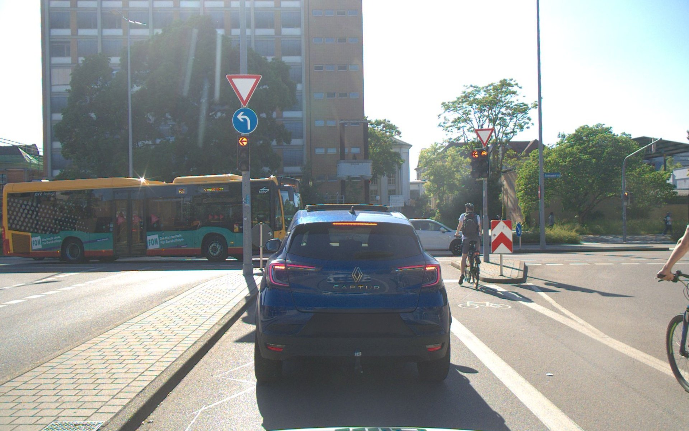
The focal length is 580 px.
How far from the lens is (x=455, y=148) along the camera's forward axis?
242 ft

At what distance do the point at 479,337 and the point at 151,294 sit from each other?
6909 millimetres

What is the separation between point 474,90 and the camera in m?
66.4

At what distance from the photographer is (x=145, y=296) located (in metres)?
11.2

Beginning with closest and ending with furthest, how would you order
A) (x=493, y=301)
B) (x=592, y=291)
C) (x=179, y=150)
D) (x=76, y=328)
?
(x=76, y=328) < (x=493, y=301) < (x=592, y=291) < (x=179, y=150)

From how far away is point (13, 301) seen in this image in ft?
37.0

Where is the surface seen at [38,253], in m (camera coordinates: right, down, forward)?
(-12.31, 1.56, 22.87)

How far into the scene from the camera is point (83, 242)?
2235cm

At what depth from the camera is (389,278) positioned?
4.85m

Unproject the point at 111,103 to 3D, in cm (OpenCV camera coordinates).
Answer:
(-2066, -894, 5003)

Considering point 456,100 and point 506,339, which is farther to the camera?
point 456,100

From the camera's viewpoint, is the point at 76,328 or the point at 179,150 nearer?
the point at 76,328

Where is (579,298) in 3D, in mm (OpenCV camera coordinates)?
(4221, 1517, 10647)

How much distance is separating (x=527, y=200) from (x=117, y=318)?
44.4 metres

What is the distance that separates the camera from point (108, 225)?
874 inches

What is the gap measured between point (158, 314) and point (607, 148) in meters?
40.2

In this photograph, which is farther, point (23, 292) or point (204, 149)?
point (204, 149)

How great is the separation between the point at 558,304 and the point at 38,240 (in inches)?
804

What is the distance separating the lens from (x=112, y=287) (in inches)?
521

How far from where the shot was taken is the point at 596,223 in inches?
1882

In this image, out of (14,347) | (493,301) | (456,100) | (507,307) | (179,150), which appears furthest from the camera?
(456,100)

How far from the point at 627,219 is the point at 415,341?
153 feet

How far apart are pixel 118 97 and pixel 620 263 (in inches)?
1774
